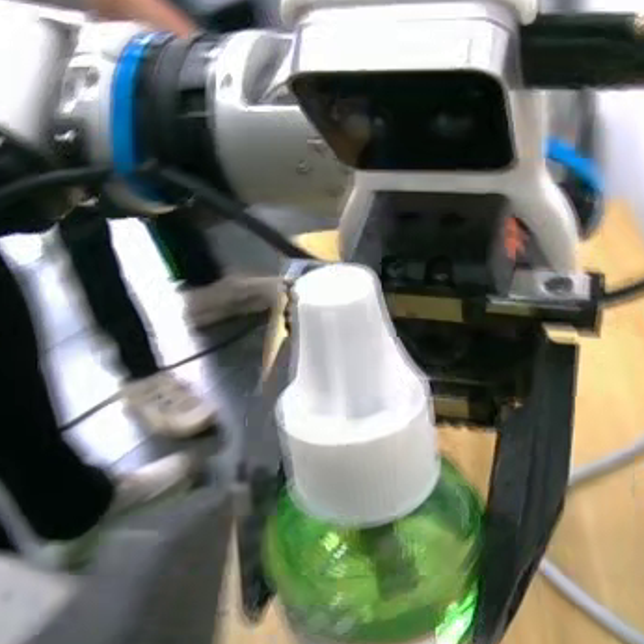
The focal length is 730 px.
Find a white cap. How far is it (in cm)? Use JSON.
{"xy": [356, 408], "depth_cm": 11.0}
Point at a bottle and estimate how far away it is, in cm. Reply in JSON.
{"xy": [373, 536], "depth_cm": 11.8}
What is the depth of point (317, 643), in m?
0.129
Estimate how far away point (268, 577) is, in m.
0.135
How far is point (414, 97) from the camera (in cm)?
13.5
